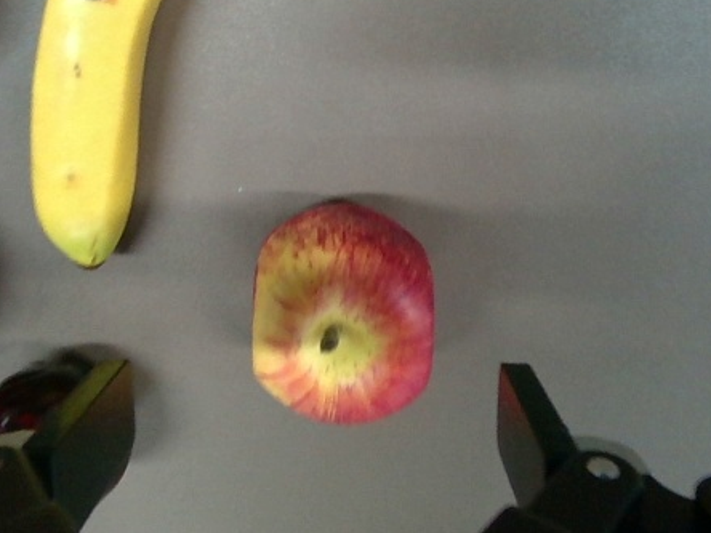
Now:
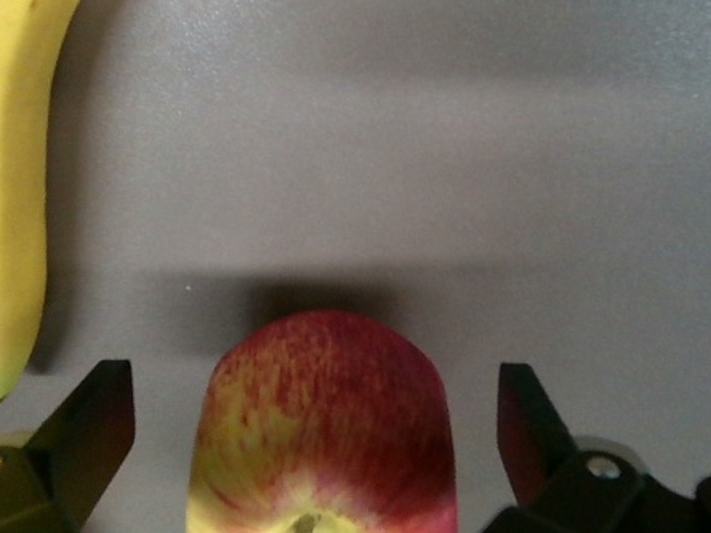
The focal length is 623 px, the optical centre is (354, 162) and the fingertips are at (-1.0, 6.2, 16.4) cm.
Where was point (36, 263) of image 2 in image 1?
[134, 162]
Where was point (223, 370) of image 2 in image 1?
[273, 236]
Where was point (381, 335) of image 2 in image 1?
[385, 219]
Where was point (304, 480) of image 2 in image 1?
[336, 291]
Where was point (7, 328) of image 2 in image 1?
[116, 205]
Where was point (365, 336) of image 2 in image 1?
[374, 217]
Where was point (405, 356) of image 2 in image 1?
[401, 231]
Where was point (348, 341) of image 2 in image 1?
[363, 218]
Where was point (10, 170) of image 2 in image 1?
[130, 88]
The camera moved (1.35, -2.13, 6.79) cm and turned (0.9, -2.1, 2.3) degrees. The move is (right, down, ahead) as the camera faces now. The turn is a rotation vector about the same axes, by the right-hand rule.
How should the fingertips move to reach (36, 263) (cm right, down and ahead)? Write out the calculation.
Same point in image 1: (134, 162)
Lens distortion: small
Without the rotation = (134, 162) rotated by (-0.9, 2.1, -2.3) degrees = (160, 180)
Parallax in x = 160 - 36 = 124 px
Pixels from centre = 160 - 354 = -194 px
Depth = (focal length · move right - pixels from centre · move ahead) / parallax = (623 · 1.35 - (-194) · 6.79) / 124 = (841.05 - (-1317.26)) / 124 = 2158.31 / 124 = 17.4 cm
Right of the camera = (x - centre x) · depth / focal length = (36 - 354) · 17.4 / 623 = -8.9 cm
Down from the camera = (y - centre y) · depth / focal length = (263 - 162) · 17.4 / 623 = 2.8 cm
Offset = (right, down, depth) - fingertips = (-8.9, 2.8, 17.4) - (-1.0, 6.2, 16.4) = (-7.9, -3.4, 1.0) cm
Between the fingers? no
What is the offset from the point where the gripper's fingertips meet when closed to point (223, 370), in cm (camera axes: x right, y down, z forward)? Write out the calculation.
Same point in image 1: (273, 236)
Lens distortion: small
Without the rotation = (273, 236) rotated by (-0.9, 2.1, -2.3) degrees = (299, 248)
Parallax in y = 248 - 370 = -122 px
Pixels from centre = 248 - 162 = 86 px
Depth = (focal length · move down - pixels from centre · move ahead) / parallax = (623 · (-2.13) - 86 · 6.79) / (-122) = (-1326.99 - 583.94) / (-122) = -1910.93 / (-122) = 15.7 cm
Right of the camera = (x - centre x) · depth / focal length = (223 - 354) · 15.7 / 623 = -3.3 cm
Down from the camera = (y - centre y) · depth / focal length = (370 - 162) · 15.7 / 623 = 5.2 cm
Offset = (right, down, depth) - fingertips = (-3.3, 5.2, 15.7) - (-1.0, 6.2, 16.4) = (-2.3, -1.0, -0.7) cm
Between the fingers? maybe
